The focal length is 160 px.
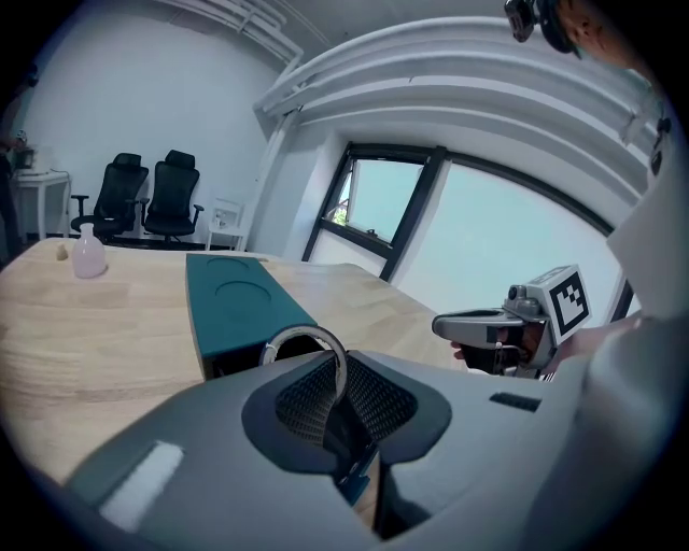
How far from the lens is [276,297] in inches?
9.77

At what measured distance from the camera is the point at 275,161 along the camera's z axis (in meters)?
1.796

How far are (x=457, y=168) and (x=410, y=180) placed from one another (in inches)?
15.84

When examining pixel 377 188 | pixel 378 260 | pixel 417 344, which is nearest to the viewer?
pixel 417 344

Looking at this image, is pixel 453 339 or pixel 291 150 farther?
pixel 291 150

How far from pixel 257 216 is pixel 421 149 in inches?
82.28

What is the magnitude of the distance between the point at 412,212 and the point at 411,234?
0.158 metres

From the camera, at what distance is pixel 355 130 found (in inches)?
46.46

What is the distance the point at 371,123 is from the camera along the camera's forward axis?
1.003m

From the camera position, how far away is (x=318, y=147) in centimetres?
134.6

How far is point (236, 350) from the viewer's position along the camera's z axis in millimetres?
138

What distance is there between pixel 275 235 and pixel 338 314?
1.600 meters

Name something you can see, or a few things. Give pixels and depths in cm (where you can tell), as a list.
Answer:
- box (239, 304): 19.6 cm
- small silver ring (308, 342)

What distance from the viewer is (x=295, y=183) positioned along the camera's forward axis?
153.0 centimetres

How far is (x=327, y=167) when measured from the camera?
144.7 centimetres

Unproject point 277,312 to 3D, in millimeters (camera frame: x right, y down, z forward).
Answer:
(-94, 56, 216)

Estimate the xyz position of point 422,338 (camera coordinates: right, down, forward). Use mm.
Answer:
(243, 203, 454)

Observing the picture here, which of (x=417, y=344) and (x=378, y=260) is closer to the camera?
(x=417, y=344)
